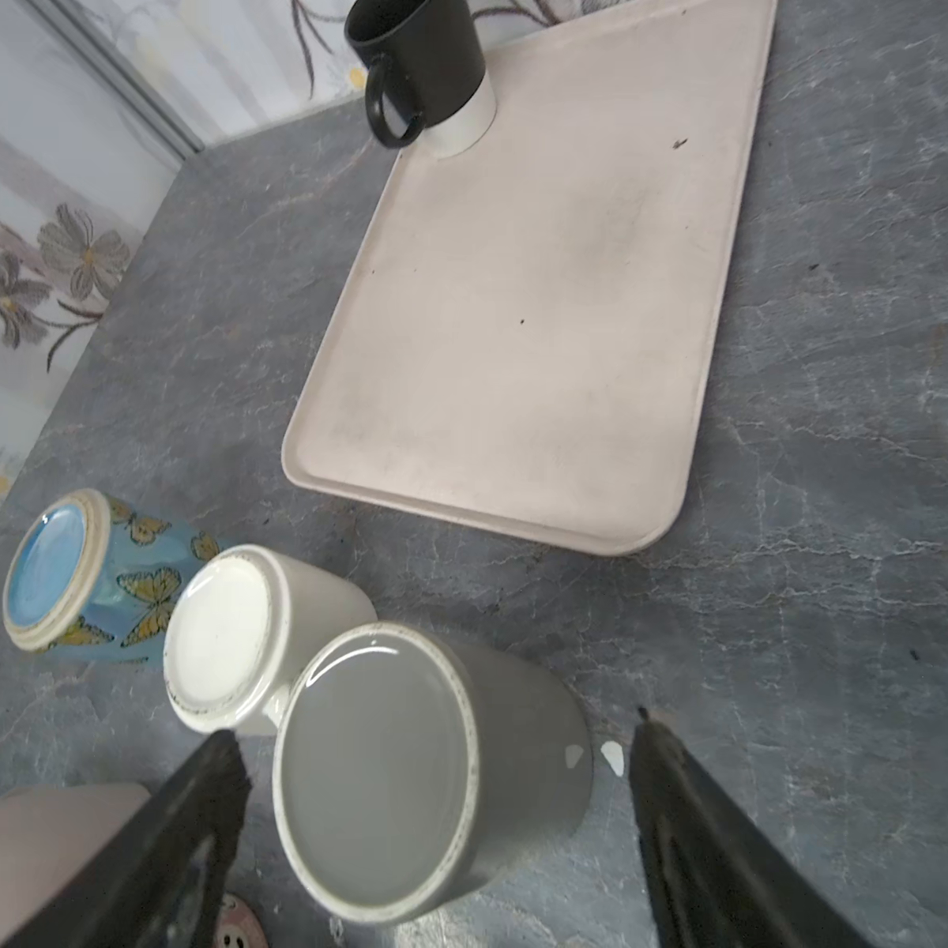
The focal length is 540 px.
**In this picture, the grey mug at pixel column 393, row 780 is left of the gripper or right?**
Left!

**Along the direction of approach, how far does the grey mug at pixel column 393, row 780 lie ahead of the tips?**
Something like 3.9 cm.

